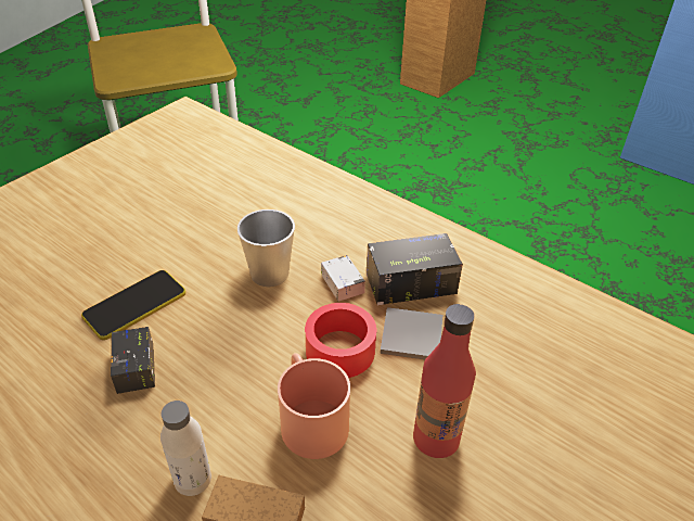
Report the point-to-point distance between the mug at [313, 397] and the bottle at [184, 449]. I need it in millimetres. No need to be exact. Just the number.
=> 213
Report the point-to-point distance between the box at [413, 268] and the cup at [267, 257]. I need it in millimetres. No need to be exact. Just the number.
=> 223
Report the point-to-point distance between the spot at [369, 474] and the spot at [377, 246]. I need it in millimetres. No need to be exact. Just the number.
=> 361
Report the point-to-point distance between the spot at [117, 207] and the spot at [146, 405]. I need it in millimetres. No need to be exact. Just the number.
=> 463
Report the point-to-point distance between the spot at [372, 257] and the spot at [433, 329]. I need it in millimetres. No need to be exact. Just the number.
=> 143
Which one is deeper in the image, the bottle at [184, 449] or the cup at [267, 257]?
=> cup
